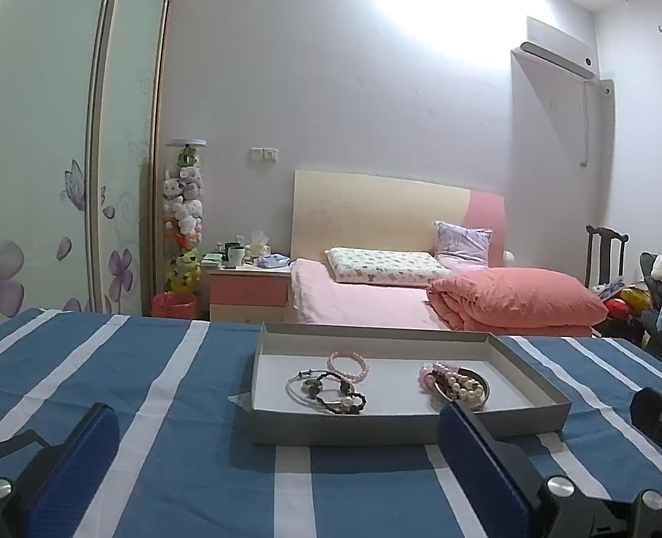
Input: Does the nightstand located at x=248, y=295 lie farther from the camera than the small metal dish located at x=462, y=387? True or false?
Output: True.
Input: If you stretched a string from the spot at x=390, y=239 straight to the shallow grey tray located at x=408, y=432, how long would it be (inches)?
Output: 85.7 inches.
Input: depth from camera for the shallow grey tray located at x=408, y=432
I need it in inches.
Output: 11.9 inches.
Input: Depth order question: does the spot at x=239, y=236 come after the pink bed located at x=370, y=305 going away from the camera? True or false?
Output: True.
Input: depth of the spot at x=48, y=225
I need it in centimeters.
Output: 106.6 centimeters.
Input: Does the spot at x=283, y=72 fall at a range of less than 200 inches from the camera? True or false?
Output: True.
